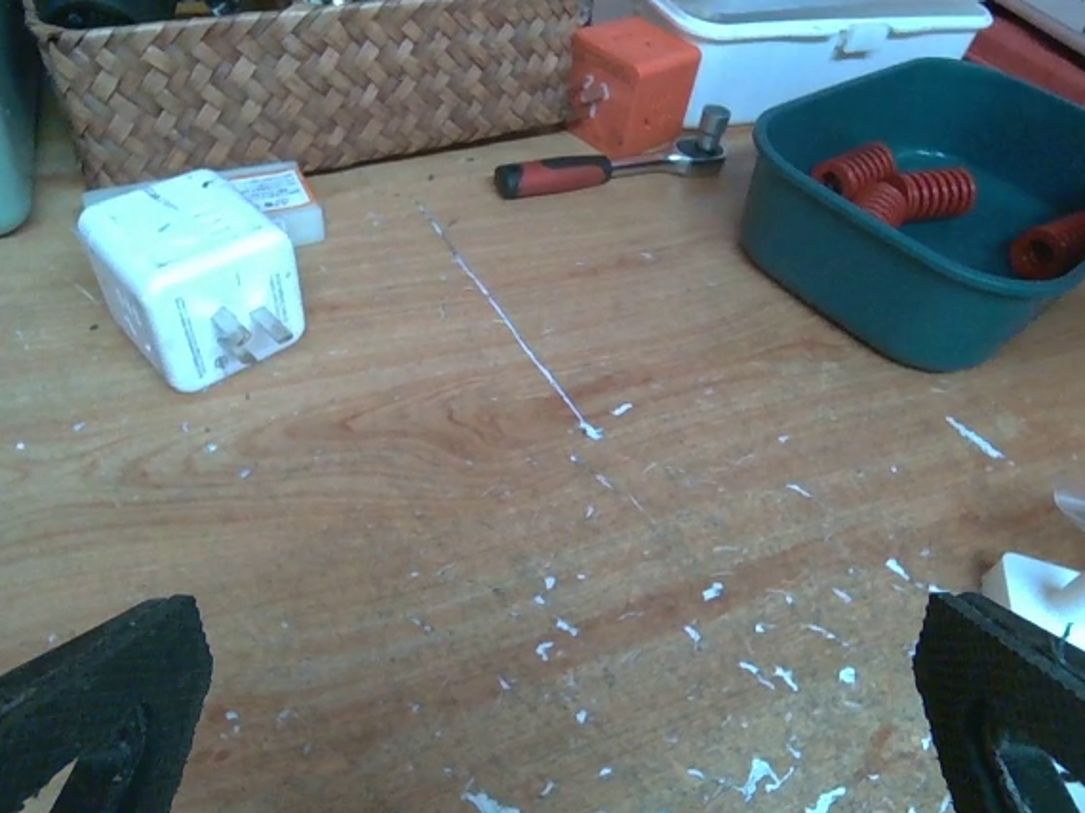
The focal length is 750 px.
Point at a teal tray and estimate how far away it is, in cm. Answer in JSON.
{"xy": [848, 277], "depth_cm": 34.1}
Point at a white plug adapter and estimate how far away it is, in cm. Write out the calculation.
Location: (195, 277)
Edge pixels: (154, 183), (245, 365)
Size in the image = √((245 − 154)² + (365 − 183)²) = 203 px
True size ≈ 7.5 cm
Distance = focal length × true size ÷ size in the image = 750 × 7.5 ÷ 203 = 27.7 cm
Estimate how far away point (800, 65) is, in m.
0.479
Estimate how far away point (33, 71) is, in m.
0.377
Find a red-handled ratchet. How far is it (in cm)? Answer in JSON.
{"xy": [600, 168], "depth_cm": 41.7}
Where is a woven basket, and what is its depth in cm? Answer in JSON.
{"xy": [315, 77], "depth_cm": 35.2}
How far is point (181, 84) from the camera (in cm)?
32.5
